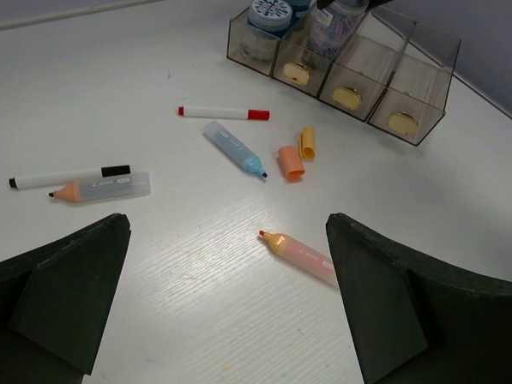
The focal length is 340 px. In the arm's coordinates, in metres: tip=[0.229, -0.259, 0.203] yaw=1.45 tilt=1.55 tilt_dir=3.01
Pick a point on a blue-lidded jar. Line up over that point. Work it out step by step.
Blue-lidded jar: at (268, 15)
Where the gripper would land: (204, 330)
Offset right in the image ≈ 0.064 m
Offset up in the image ≈ 0.404 m
Image right, in the arm's axes = (cos(yaw), sin(yaw)) = (cos(1.45), sin(1.45)) = (0.121, 0.993)
Image up, in the arm's axes = (-sin(yaw), cos(yaw)) = (-0.993, 0.121)
Move = offset right × image right + offset up × image up = 0.064 × (0.121, 0.993) + 0.404 × (-0.993, 0.121) = (-0.393, 0.112) m
New position = tip + move = (0.229, -0.259) + (-0.393, 0.112) = (-0.164, -0.147) m
Distance to move = √((-0.393)² + 0.112²) = 0.409 m
Lined up already (within 0.02 m)? 0.409 ≥ 0.02, so no
